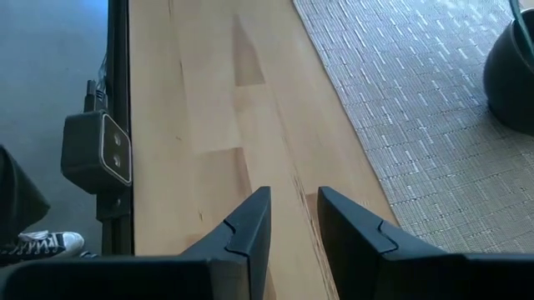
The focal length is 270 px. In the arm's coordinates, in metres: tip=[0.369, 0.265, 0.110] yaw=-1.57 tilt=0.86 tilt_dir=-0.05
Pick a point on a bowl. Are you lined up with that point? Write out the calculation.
Bowl: pixel (513, 71)
Where the gripper would land if lowered straight down: (275, 246)
Error right in the picture ≈ 0.214 m
Error up in the picture ≈ 0.148 m
Picture right, in the arm's axes = (cos(yaw), sin(yaw)) = (cos(-1.57), sin(-1.57)) = (0.001, -1.000)
Picture up, in the arm's axes = (-sin(yaw), cos(yaw)) = (1.000, 0.001)
Move = error right × picture right + error up × picture up = 0.214 × (0.001, -1.000) + 0.148 × (1.000, 0.001) = (0.148, -0.214) m
Goal = tip + move = (0.369, 0.265) + (0.148, -0.214) = (0.517, 0.051) m
Distance to move = √(0.148² + (-0.214)²) = 0.260 m
Lined up (within 0.02 m)? 0.260 ≥ 0.02, so no
